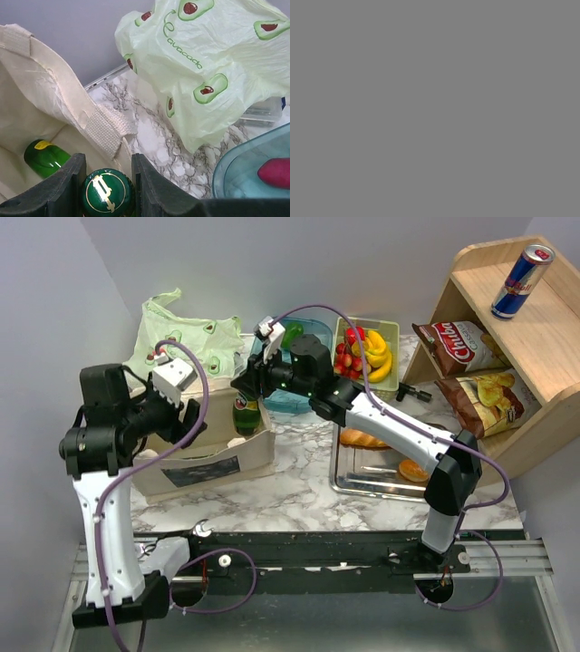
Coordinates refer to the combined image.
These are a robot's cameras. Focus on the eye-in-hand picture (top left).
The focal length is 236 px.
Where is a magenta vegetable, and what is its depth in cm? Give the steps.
Position in the image: (285, 171)
Endpoints: (282, 158), (285, 188)
Apparent size = √((285 - 282)² + (188 - 158)²) = 30 px
Actual size ≈ 4.6 cm
Distance from the camera = focal length × actual size / apparent size = 236 × 4.6 / 30 = 36.2 cm
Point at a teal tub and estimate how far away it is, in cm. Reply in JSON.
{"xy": [238, 175], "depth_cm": 41.2}
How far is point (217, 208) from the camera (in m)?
0.034
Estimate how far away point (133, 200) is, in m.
0.114
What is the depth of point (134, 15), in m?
0.473
